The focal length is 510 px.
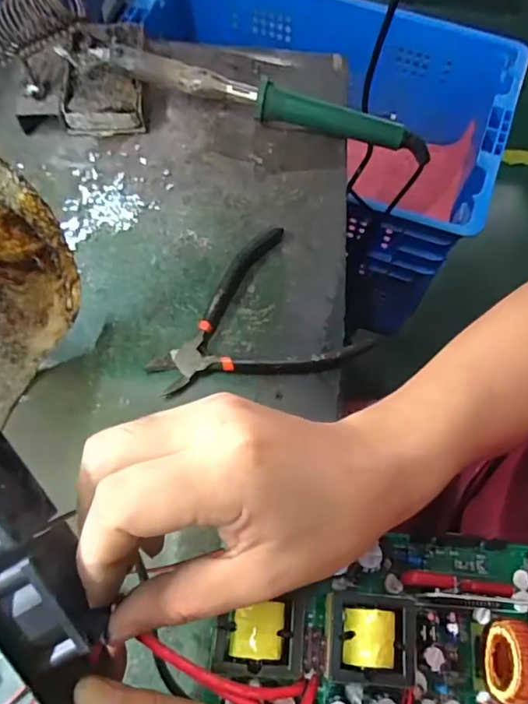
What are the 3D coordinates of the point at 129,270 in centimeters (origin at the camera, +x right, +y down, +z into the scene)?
(-10.1, -5.9, 40.0)

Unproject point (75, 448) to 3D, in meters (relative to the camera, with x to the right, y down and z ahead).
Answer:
(-0.122, 0.065, 0.331)

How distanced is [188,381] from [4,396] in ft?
0.40

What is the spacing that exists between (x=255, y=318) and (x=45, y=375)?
0.498ft

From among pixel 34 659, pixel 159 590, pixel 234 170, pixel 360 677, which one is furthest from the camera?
pixel 234 170

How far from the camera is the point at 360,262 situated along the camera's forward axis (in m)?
0.80

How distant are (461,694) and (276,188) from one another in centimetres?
38.6

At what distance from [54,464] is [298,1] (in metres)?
0.90

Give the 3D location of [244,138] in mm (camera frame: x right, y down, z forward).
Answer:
(-15, -181, 467)

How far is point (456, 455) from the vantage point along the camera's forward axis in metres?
0.24

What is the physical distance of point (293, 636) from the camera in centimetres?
24.8

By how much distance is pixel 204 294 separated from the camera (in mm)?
388

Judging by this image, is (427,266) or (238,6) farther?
(238,6)

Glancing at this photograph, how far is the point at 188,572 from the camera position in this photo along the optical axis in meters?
0.19

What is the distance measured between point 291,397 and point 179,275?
13.1cm

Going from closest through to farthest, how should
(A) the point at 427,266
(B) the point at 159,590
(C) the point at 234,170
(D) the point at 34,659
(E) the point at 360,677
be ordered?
(D) the point at 34,659 → (B) the point at 159,590 → (E) the point at 360,677 → (C) the point at 234,170 → (A) the point at 427,266

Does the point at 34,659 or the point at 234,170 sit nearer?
the point at 34,659

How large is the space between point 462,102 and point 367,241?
402 mm

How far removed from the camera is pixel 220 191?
43.5 centimetres

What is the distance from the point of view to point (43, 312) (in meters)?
0.34

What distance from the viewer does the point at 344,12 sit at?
909 millimetres

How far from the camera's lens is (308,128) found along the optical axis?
0.47 metres

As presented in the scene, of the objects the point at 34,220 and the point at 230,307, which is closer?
the point at 34,220
